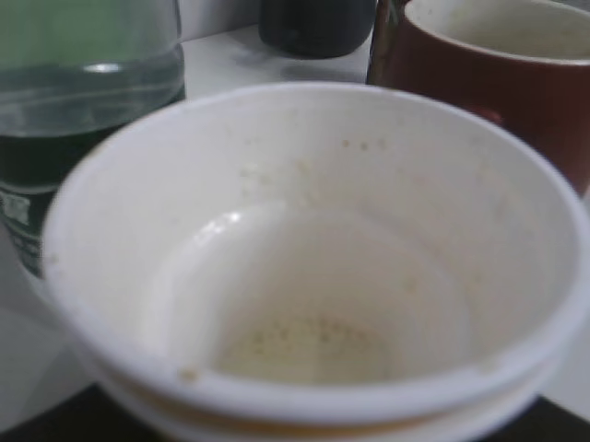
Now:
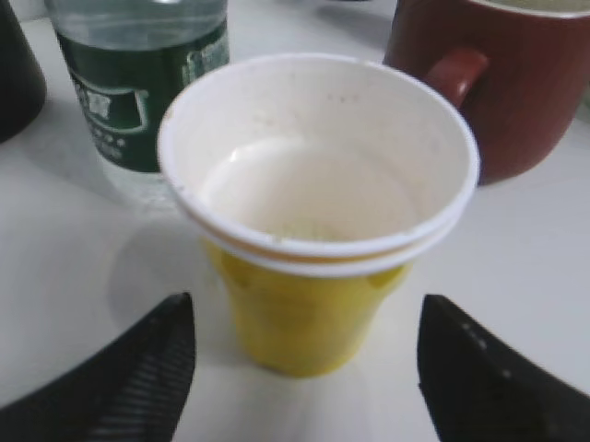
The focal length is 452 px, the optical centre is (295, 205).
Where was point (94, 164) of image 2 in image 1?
[23, 271]
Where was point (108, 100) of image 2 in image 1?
[27, 202]
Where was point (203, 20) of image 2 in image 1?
[153, 90]
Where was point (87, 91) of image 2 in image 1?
[0, 192]
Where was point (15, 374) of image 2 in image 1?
out of view
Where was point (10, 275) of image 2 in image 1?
out of view
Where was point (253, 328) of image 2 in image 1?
out of view
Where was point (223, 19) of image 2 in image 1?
[181, 87]
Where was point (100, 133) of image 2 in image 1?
[20, 242]
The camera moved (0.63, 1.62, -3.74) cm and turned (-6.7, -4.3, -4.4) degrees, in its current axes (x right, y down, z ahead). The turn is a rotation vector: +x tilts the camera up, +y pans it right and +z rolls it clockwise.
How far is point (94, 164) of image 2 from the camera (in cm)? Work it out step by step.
Match in image 1: (23, 271)
Lens distortion: small
Without the rotation = (23, 271) rotated by (6.7, 4.3, 4.4) degrees = (67, 197)
Disparity in y = 197 - 164 = 33 px
Pixels from centre = 197 - 205 = -8 px
Depth = (focal length × move down - pixels from centre × move ahead) / disparity = (452 × 1.62 - (-8) × (-3.74)) / 33 = (732.24 - 29.92) / 33 = 702.32 / 33 = 21.3 cm
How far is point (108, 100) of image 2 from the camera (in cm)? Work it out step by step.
Match in image 1: (27, 202)
Lens distortion: small
Without the rotation = (27, 202) rotated by (6.7, 4.3, 4.4) degrees = (72, 131)
Disparity in x = 72 - 108 = -36 px
Pixels from centre = 72 - 295 = -223 px
Depth = (focal length × move right - pixels from centre × move ahead) / disparity = (452 × 0.63 - (-223) × (-3.74)) / (-36) = (284.76 - 834.02) / (-36) = -549.26 / (-36) = 15.3 cm
